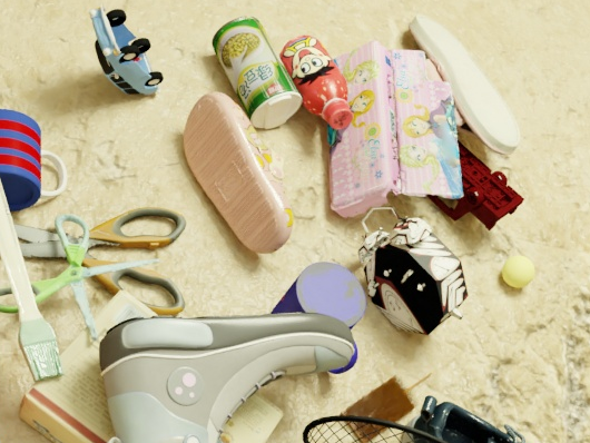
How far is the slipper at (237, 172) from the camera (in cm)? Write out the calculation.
Edges: (194, 104), (286, 242)
Real size across the line of sight ≈ 18.7 cm
Size in the image = √((286 − 194)² + (242 − 104)²) = 166 px
Focal length ≈ 1020 px
Distance from the camera = focal length × real size ÷ size in the image = 1020 × 18.7 ÷ 166 = 114.9 cm
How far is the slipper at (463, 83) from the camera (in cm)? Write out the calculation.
Edges: (414, 17), (514, 150)
Real size across the line of sight ≈ 21.8 cm
Size in the image = √((514 − 414)² + (150 − 17)²) = 166 px
Distance from the camera = focal length × real size ÷ size in the image = 1020 × 21.8 ÷ 166 = 134.0 cm
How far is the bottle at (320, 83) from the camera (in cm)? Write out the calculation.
Edges: (297, 36), (343, 130)
Real size across the line of sight ≈ 12.6 cm
Size in the image = √((343 − 297)² + (130 − 36)²) = 105 px
Distance from the camera = focal length × real size ÷ size in the image = 1020 × 12.6 ÷ 105 = 122.4 cm
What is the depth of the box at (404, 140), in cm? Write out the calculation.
Edges: (365, 44), (364, 213)
Real size across the line of sight ≈ 20.5 cm
Size in the image = √((365 − 364)² + (213 − 44)²) = 169 px
Distance from the camera = focal length × real size ÷ size in the image = 1020 × 20.5 ÷ 169 = 123.7 cm
